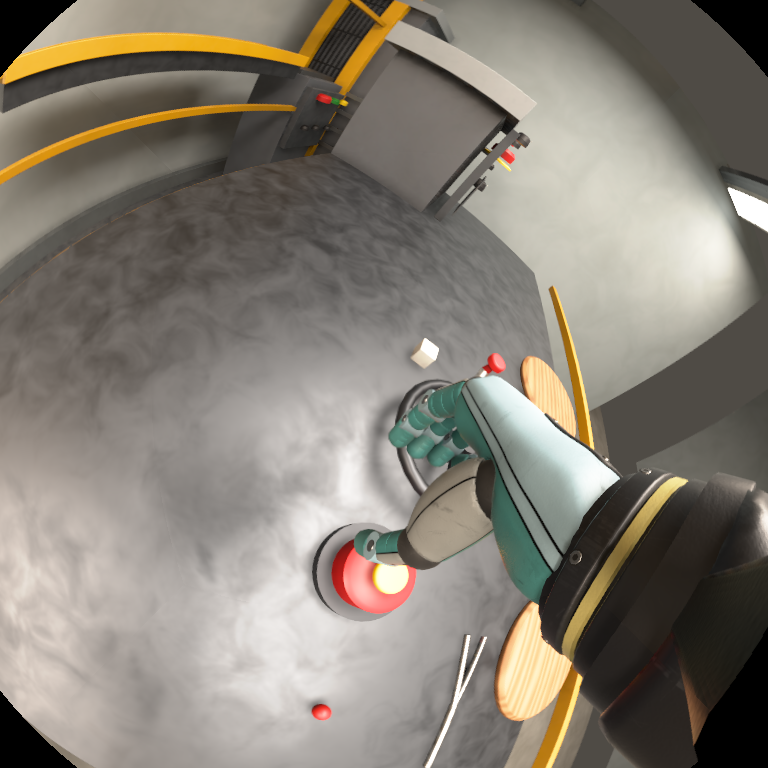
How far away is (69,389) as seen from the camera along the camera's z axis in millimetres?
181

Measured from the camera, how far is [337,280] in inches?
18.44

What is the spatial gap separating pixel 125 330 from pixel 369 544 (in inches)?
13.32

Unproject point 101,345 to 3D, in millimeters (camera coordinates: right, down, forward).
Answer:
(-312, -43, 220)

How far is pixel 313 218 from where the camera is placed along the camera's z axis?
524mm

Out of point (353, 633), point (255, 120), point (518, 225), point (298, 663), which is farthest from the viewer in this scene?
point (518, 225)

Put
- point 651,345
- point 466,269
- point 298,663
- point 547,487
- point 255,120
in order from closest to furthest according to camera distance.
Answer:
point 547,487
point 298,663
point 466,269
point 255,120
point 651,345

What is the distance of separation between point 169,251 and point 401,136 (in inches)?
30.23

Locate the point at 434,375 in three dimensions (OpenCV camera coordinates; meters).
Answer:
(0.083, -0.014, 0.483)

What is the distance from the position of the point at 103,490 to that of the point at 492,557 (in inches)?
19.26

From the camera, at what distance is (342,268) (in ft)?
1.611

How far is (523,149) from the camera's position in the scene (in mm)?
1480

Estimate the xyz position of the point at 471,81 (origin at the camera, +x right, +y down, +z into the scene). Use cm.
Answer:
(23.4, -80.9, 46.9)

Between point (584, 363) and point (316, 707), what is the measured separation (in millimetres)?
3183

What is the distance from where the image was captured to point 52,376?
0.170 metres

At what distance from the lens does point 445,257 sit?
75.6 centimetres

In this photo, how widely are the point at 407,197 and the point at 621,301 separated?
7.523ft

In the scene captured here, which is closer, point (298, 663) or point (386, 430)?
point (298, 663)

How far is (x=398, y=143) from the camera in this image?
70.4 centimetres

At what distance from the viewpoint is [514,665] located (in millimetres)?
266

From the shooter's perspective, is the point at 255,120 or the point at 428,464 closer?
the point at 428,464

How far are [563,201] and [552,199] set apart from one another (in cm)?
8.9

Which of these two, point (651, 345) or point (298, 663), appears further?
point (651, 345)
